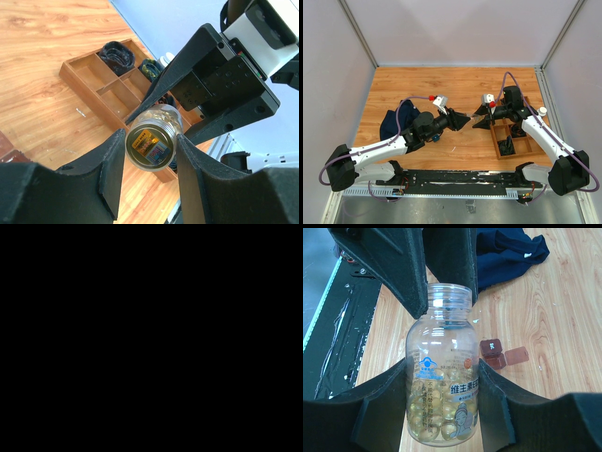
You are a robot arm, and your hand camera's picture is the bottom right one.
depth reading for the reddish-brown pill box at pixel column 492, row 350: 13 inches
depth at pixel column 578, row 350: 15 inches
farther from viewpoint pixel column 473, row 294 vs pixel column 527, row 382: Pixel column 527, row 382
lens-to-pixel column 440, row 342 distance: 4 inches
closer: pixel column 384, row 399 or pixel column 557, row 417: Pixel column 557, row 417
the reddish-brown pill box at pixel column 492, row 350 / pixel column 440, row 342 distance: 10 inches
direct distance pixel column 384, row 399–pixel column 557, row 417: 3 inches
